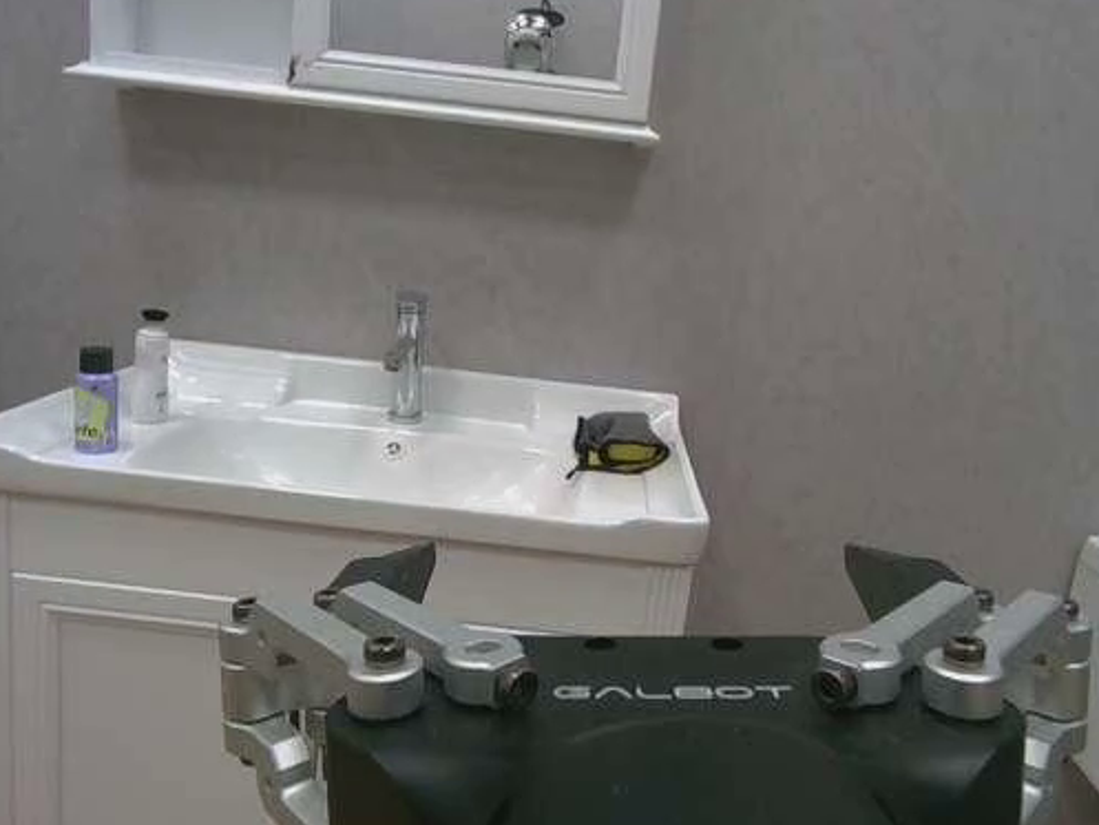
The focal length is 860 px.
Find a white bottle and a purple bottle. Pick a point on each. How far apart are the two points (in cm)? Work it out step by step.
White bottle: at (151, 343), depth ≈ 107.8 cm
Purple bottle: at (96, 383), depth ≈ 96.5 cm
Difference in the image plane ≈ 4.8 cm
Depth difference = 107.8 − 96.5 = 11.3 cm
Total distance = √(difference in the image plane² + depth difference²) = √(4.8² + 11.3²) = 12.3 cm
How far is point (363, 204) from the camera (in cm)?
127.4
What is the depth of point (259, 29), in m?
1.230
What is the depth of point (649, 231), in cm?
128.2
